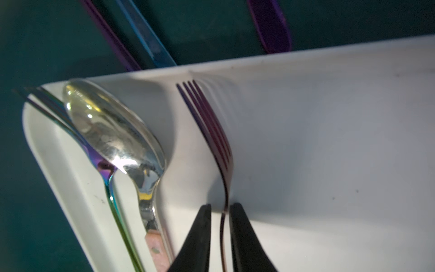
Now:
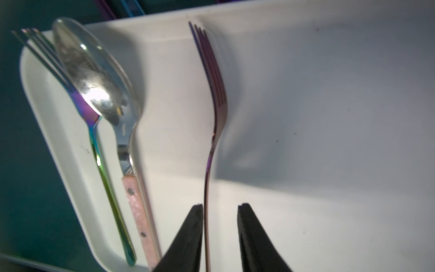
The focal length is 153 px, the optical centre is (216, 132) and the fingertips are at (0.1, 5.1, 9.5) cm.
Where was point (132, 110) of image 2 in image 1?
[158, 169]
